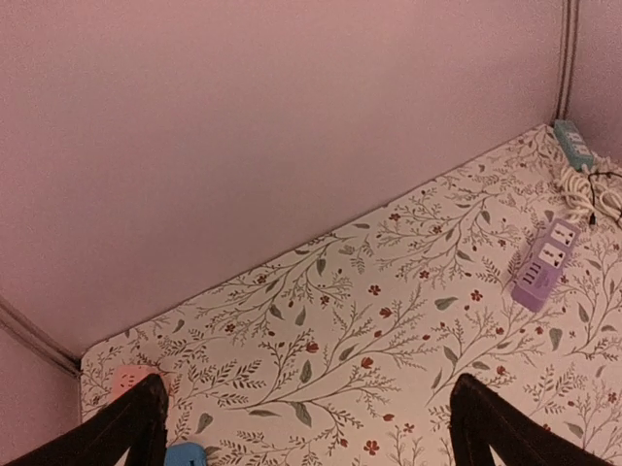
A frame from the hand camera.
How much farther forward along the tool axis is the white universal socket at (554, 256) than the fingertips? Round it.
About 0.26m

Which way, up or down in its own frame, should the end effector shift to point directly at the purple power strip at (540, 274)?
Down

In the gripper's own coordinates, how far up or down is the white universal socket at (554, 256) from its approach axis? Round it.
Down 0.10m

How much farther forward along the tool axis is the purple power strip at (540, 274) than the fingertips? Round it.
About 0.24m

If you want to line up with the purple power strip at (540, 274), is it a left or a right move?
Right

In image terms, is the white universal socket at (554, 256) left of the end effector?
No

